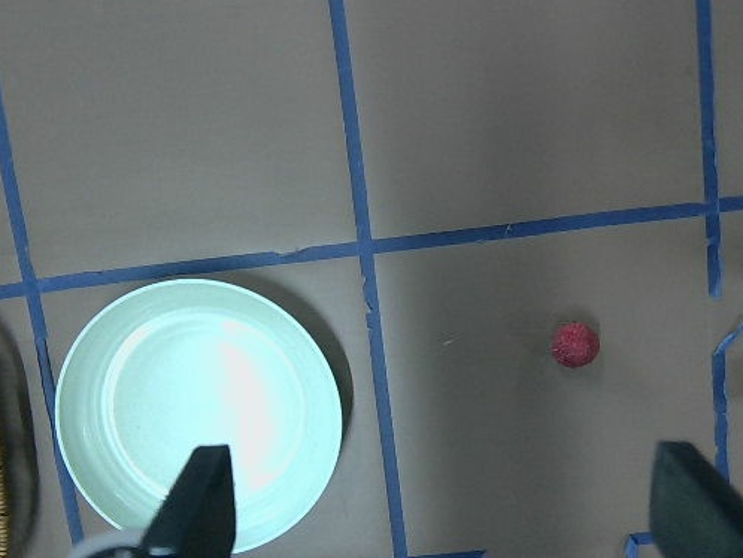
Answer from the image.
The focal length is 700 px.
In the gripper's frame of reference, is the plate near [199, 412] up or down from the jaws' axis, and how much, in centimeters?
11.5 down
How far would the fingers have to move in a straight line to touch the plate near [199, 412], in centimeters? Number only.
37.2
